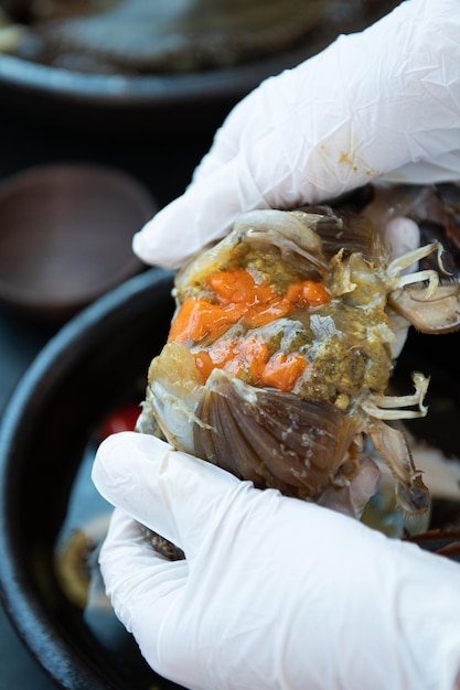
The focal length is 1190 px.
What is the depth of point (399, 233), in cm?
48.9
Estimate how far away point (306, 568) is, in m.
0.407
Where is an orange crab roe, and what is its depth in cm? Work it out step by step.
Location: (247, 313)
Edge pixels: (171, 327), (330, 300)
Size in pixels = sqrt((330 - 171)^2 + (327 - 300)^2) = 161 px
True size ≈ 6.0 cm
Depth = focal length * true size / size in pixels = 1190 * 6.0 / 161 = 44.3 cm
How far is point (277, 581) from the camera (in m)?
0.410
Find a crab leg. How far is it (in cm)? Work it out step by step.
Location: (400, 466)
Edge pixels: (377, 420), (423, 511)
Size in pixels = sqrt((423 - 377)^2 + (511 - 420)^2) = 102 px
True size ≈ 3.8 cm
Depth = focal length * true size / size in pixels = 1190 * 3.8 / 102 = 44.3 cm
